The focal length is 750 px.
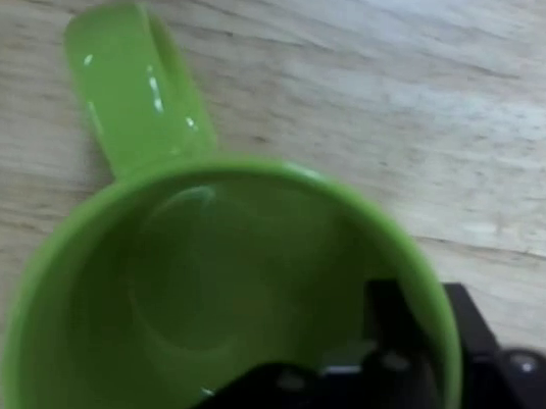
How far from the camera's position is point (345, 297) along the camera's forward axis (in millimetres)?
215

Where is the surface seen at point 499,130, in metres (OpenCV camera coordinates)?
(0.069, -0.022, 0.227)

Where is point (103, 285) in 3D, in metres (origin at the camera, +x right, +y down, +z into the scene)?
(-0.046, 0.022, 0.205)

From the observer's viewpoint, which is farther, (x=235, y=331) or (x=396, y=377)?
(x=235, y=331)

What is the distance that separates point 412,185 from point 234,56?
6.6 centimetres

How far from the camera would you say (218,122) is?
228 mm

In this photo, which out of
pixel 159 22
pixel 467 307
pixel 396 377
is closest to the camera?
pixel 396 377

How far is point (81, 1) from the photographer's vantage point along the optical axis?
22.5 centimetres

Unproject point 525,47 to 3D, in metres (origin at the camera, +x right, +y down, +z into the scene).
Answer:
(0.075, -0.047, 0.224)

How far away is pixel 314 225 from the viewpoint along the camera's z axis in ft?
0.703

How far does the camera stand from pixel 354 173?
0.229m

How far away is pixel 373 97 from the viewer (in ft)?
0.743

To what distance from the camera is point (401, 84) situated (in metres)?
0.226

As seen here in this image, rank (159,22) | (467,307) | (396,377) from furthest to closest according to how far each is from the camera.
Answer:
(159,22) > (467,307) > (396,377)

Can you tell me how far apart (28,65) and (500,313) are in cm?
16.3

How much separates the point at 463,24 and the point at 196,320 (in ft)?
0.391

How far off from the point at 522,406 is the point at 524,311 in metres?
0.127

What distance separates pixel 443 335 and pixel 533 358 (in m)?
0.018

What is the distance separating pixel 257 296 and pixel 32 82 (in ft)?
0.306

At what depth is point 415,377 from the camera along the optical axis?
12.3 cm

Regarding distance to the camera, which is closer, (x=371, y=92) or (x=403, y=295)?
(x=403, y=295)

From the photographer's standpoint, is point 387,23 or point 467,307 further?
point 387,23

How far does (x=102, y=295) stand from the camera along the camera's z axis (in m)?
0.203
